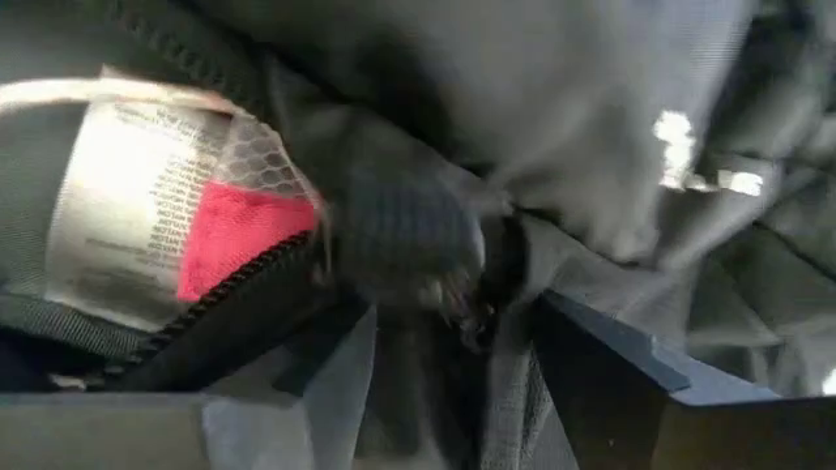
Question: Robot, is the white printed label near (144,196) under 5.1 centimeters from your finger tips? (Y/N)
Answer: N

